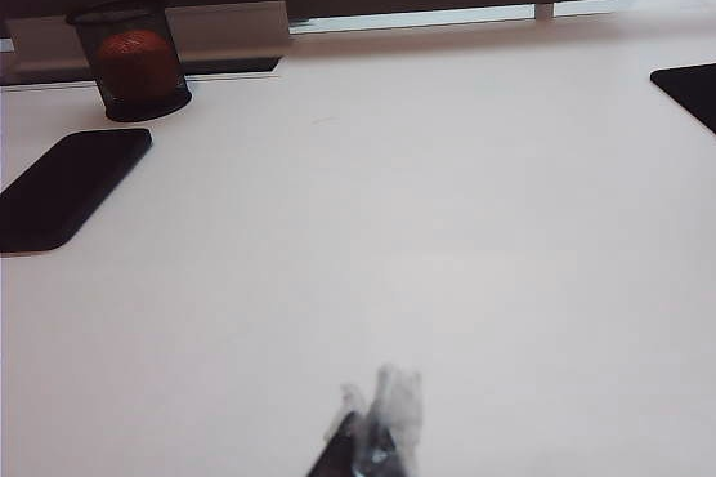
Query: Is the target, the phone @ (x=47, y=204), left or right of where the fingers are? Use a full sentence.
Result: In the photo, the phone @ (x=47, y=204) is found to the left of the gripper.
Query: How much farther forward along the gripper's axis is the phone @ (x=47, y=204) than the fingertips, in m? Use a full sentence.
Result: To be level with the phone @ (x=47, y=204), the gripper must still advance 0.296 m.
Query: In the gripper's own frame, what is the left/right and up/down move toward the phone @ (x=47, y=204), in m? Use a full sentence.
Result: Move the gripper 0.269 m to the left and 0.148 m down.
